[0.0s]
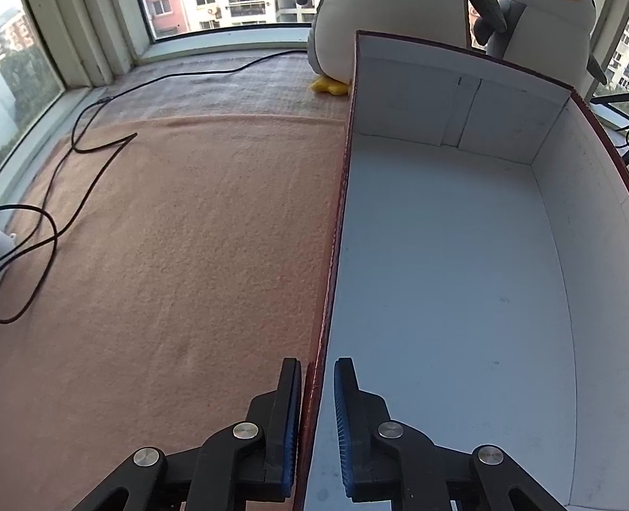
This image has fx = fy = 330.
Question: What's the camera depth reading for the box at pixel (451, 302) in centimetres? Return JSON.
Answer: {"result_cm": 20.0}

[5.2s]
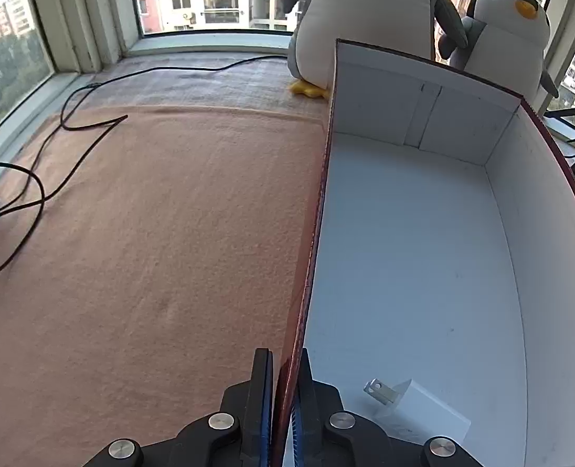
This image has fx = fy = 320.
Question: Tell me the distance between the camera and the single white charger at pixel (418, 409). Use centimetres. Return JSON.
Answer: {"result_cm": 13.9}

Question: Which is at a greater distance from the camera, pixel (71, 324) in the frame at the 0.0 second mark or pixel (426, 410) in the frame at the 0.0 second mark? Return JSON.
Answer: {"result": "pixel (71, 324) in the frame at the 0.0 second mark"}

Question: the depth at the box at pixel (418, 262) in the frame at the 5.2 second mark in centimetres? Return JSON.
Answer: {"result_cm": 23.4}

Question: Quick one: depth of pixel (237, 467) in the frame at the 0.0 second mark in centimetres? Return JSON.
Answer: {"result_cm": 6.5}

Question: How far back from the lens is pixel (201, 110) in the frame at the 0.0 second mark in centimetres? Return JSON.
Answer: {"result_cm": 32.1}

